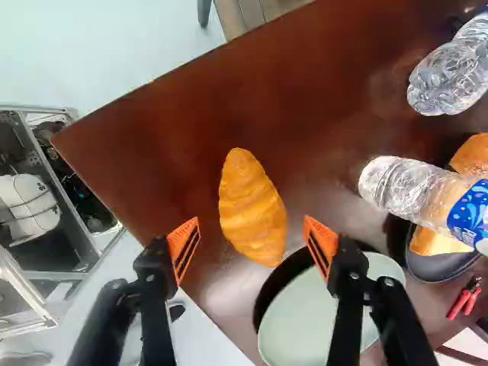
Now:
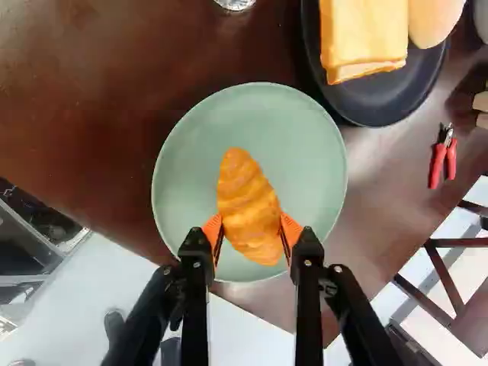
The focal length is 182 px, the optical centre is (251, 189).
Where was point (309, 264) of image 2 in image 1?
on the gripper
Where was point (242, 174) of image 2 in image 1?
moved
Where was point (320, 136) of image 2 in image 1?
hidden
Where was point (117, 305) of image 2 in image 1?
hidden
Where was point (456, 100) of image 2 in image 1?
out of view
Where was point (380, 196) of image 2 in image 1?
hidden
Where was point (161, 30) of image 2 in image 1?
[319, 209]
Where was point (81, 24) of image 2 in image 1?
hidden
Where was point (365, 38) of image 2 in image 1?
[451, 242]
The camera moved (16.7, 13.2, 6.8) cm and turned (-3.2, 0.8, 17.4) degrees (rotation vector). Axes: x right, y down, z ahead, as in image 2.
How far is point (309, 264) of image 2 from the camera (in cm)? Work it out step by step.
Match in image 1: it moves with the camera, so can't triangulate
Estimated depth ≈ 12.4 cm
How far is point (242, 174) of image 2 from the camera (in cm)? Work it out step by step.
Match in image 1: it moved, so can't triangulate
Estimated depth ≈ 16.5 cm
